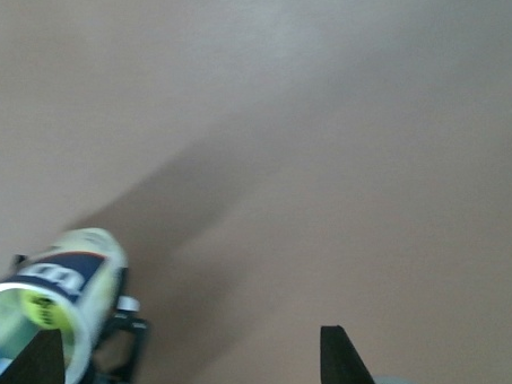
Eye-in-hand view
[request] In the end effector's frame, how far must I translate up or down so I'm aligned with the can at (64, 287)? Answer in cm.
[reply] down: 2.6cm
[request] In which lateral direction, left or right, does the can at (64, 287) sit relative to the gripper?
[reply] left
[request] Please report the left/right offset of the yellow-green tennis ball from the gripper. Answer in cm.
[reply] left: 11.4cm
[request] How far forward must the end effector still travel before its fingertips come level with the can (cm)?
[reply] around 11.6cm
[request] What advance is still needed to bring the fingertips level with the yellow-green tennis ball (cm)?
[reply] around 14.2cm
